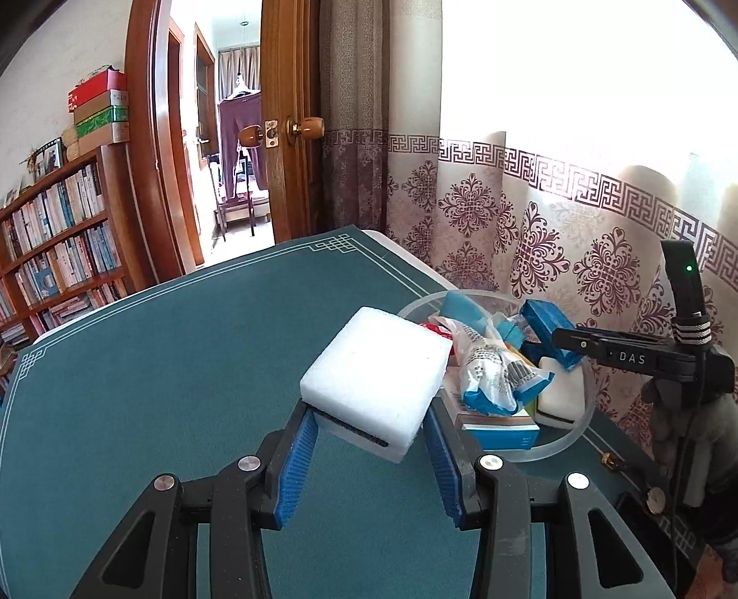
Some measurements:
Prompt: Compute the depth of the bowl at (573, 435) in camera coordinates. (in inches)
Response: About 7.5 inches from the camera.

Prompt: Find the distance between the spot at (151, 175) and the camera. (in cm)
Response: The depth is 96.4 centimeters.

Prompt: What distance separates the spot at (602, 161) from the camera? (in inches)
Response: It's about 11.1 inches away.

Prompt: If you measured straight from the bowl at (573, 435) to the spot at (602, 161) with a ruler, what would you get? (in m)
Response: The distance is about 0.348 meters.

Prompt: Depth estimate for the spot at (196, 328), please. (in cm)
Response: 35.3 centimeters.

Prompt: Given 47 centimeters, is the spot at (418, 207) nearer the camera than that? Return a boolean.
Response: false

